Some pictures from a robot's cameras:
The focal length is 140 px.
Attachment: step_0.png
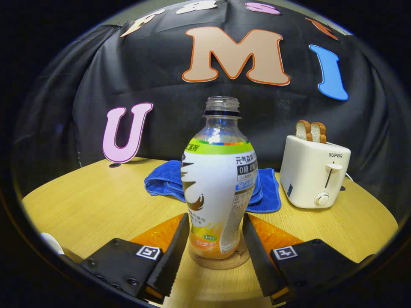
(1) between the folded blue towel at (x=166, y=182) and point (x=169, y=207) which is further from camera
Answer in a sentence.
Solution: Between the folded blue towel at (x=166, y=182) and point (x=169, y=207), the more distant from the lens is the folded blue towel at (x=166, y=182).
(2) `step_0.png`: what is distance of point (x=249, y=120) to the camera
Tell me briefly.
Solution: Point (x=249, y=120) has a depth from the camera of 16.7 in.
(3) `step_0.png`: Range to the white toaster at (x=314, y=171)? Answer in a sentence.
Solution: The camera is separated from the white toaster at (x=314, y=171) by 7.7 in.
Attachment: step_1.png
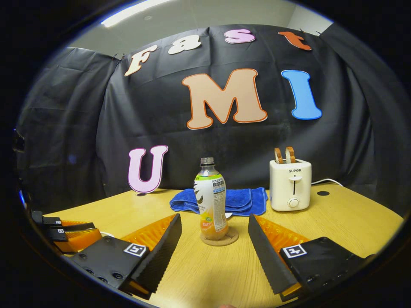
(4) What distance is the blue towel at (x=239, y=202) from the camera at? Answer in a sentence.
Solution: The camera depth at the blue towel at (x=239, y=202) is 16.9 in.
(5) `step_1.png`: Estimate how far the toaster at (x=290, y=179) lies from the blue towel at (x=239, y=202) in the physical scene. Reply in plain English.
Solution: Straight-line distance, the blue towel at (x=239, y=202) to the toaster at (x=290, y=179): 7.8 in.
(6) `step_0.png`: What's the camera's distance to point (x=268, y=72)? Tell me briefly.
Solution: Point (x=268, y=72) is at a depth of 13.6 in.
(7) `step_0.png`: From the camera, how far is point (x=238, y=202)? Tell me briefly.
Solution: Along the camera's viewing axis, point (x=238, y=202) is 3.6 in out.
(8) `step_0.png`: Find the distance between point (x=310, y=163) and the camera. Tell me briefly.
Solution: Along the camera's viewing axis, point (x=310, y=163) is 7.9 in out.
